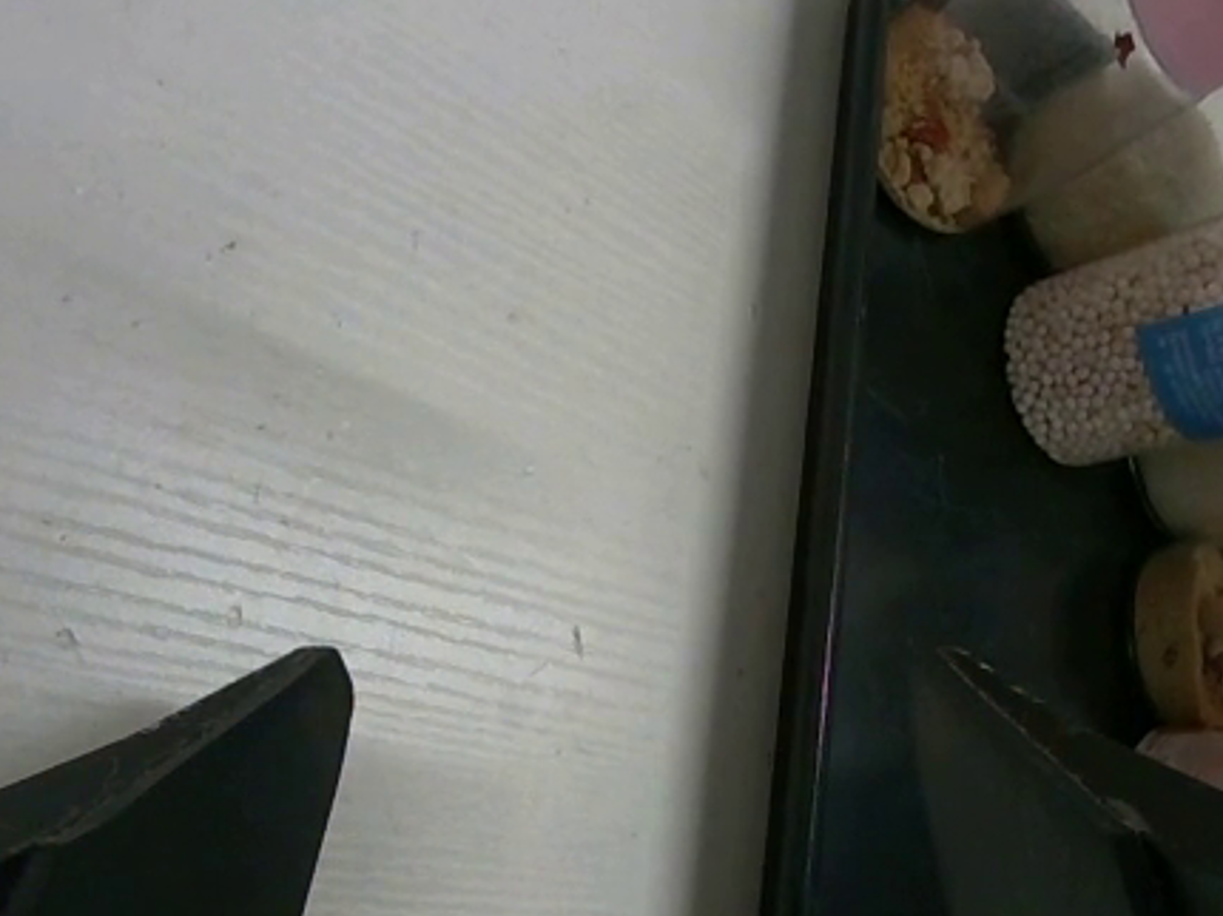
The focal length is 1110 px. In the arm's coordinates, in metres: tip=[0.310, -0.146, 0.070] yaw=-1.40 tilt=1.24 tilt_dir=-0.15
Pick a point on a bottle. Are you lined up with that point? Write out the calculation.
Bottle: pixel (1062, 49)
Going straight down, the gripper lands at: (411, 706)
Offset right in the image ≈ 0.126 m
Offset up in the image ≈ 0.156 m
Image right, in the arm's axes = (cos(yaw), sin(yaw)) = (cos(-1.40), sin(-1.40)) = (0.170, -0.985)
Image up, in the arm's axes = (-sin(yaw), cos(yaw)) = (0.985, 0.170)
Move = offset right × image right + offset up × image up = 0.126 × (0.170, -0.985) + 0.156 × (0.985, 0.170) = (0.175, -0.098) m
New position = tip + move = (0.310, -0.146) + (0.175, -0.098) = (0.485, -0.244) m
Distance to move = √(0.175² + (-0.098)²) = 0.201 m
Lined up (within 0.02 m)? 0.201 ≥ 0.02, so no
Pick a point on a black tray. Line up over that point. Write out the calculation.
Black tray: pixel (942, 536)
Going straight down, the gripper lands at: (411, 706)
Offset right in the image ≈ 0.152 m
Offset up in the image ≈ 0.054 m
Image right, in the arm's axes = (cos(yaw), sin(yaw)) = (cos(-1.40), sin(-1.40)) = (0.170, -0.985)
Image up, in the arm's axes = (-sin(yaw), cos(yaw)) = (0.985, 0.170)
Move = offset right × image right + offset up × image up = 0.152 × (0.170, -0.985) + 0.054 × (0.985, 0.170) = (0.079, -0.141) m
New position = tip + move = (0.310, -0.146) + (0.079, -0.141) = (0.389, -0.287) m
Distance to move = √(0.079² + (-0.141)²) = 0.162 m
Lined up before the move (within 0.02 m)? 0.162 ≥ 0.02, so no
